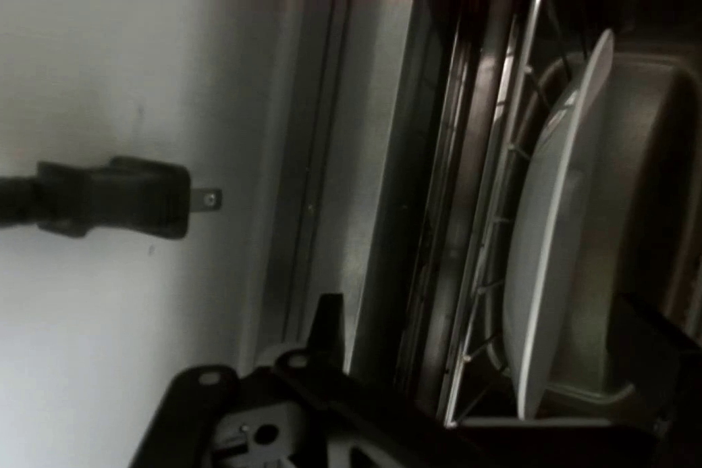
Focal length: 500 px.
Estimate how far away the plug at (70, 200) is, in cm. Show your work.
Physical size ≈ 1.4 cm
Edges: (70, 236), (71, 166)
Size in the image = √((71 − 70)² + (236 − 166)²) = 70 px
Distance = focal length × physical size / size in the image = 500 × 1.4 / 70 = 10.0 cm
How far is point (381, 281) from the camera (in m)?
0.21
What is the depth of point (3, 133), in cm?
10.5
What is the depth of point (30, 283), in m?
0.12
